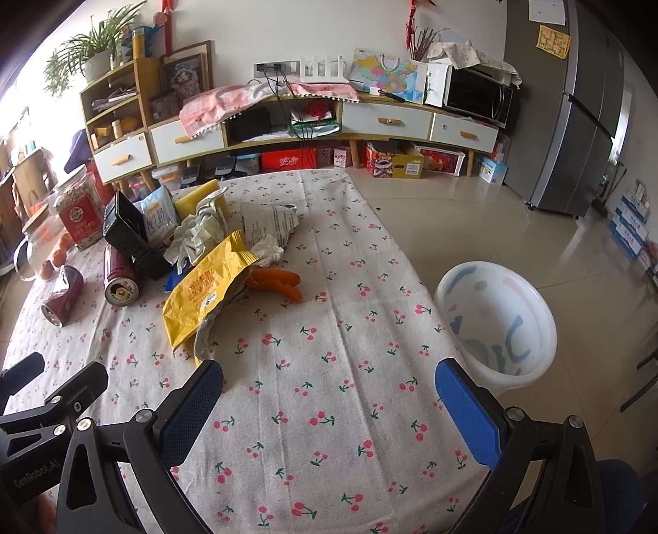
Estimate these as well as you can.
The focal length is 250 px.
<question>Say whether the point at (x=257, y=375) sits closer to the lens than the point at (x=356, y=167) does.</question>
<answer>Yes.</answer>
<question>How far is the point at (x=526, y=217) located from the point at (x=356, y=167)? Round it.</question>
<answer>100cm.</answer>
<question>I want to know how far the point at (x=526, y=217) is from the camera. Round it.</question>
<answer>106cm.</answer>
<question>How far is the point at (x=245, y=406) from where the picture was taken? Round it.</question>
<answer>18cm.</answer>
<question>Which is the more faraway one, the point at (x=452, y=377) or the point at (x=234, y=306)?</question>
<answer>The point at (x=234, y=306).</answer>
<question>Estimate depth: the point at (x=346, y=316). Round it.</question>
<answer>24cm.</answer>
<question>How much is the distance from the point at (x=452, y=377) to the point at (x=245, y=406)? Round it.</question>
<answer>16cm.</answer>
